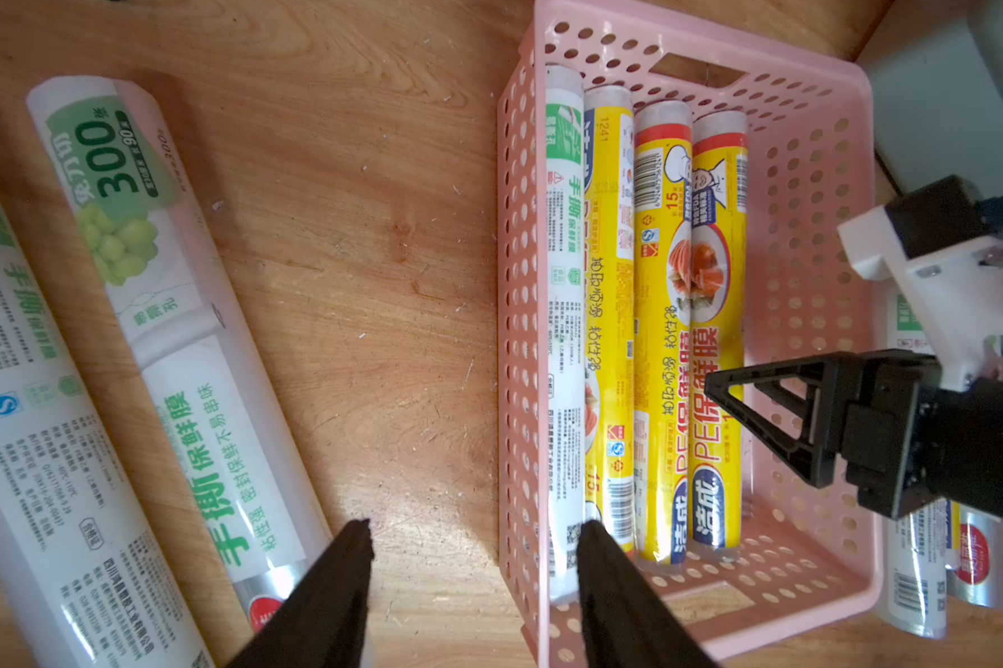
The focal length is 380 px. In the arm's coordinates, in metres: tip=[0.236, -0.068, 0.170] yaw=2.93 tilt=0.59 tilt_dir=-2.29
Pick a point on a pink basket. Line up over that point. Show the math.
Pink basket: pixel (799, 288)
Spot straight below the gripper: (393, 416)
Offset right in the image: about 0.309 m
Offset up in the image: about 0.083 m
Image right, in the arm's axes = (cos(yaw), sin(yaw)) = (cos(2.93), sin(2.93)) = (-0.978, 0.210)
Image up, in the arm's axes = (-sin(yaw), cos(yaw)) = (-0.210, -0.978)
Move = offset right * image right + offset up * image up = 0.309 * (-0.978, 0.210) + 0.083 * (-0.210, -0.978) = (-0.320, -0.016) m
Target = tip + move = (0.236, -0.068) + (-0.320, -0.016) = (-0.084, -0.084) m
Length of the move = sqrt((-0.320)^2 + (-0.016)^2) = 0.320 m
Lined up to begin with (within 0.02 m)? 0.320 >= 0.02, so no
